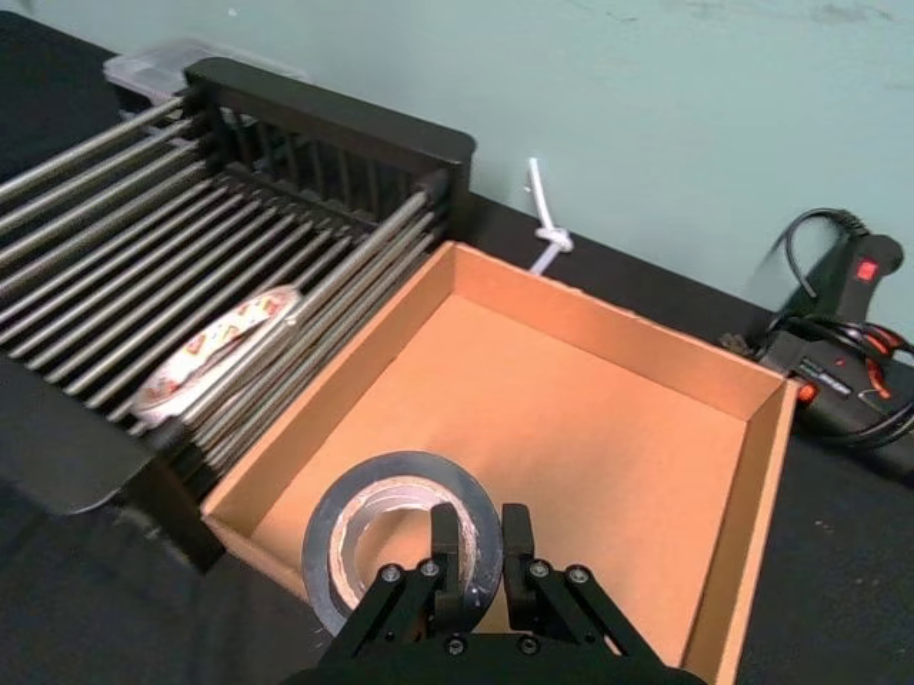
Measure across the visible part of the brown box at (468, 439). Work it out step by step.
True size ~ 20.6 cm
Edge pixels: (295, 402), (771, 506)
Size in pixels = sqrt((771 - 295)**2 + (506 - 402)**2) = 487 px
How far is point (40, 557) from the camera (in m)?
0.246
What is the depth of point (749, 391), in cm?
28.9
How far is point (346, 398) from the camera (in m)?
0.287
